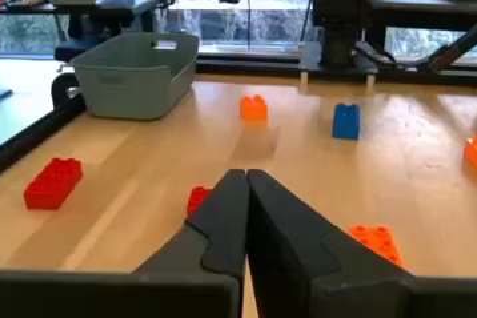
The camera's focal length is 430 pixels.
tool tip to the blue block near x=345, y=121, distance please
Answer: Approximately 44.5 cm.
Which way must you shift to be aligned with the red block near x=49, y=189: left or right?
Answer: Left.
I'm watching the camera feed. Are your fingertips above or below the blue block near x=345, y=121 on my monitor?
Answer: Below.
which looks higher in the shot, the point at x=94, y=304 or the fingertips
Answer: The fingertips.
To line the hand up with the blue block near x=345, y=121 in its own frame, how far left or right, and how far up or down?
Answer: Right 15.8 cm, then down 13.2 cm.
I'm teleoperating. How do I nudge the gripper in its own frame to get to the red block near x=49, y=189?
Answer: Left 16.0 cm, then down 15.1 cm, then forward 26.3 cm.
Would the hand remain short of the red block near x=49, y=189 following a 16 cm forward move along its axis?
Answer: Yes.
